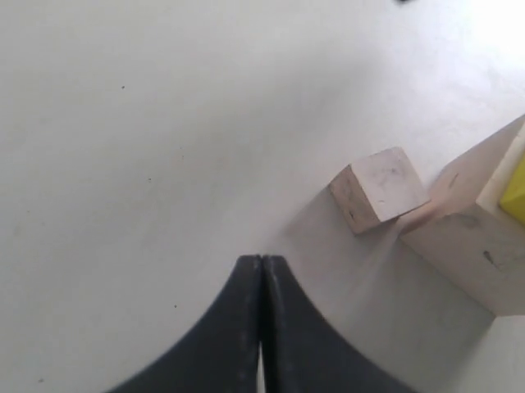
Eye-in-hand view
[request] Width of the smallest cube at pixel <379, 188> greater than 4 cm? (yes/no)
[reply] yes
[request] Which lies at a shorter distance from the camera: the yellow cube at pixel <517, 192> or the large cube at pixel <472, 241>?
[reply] the yellow cube
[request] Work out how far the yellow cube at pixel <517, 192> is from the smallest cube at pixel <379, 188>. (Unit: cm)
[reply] ~6.9 cm
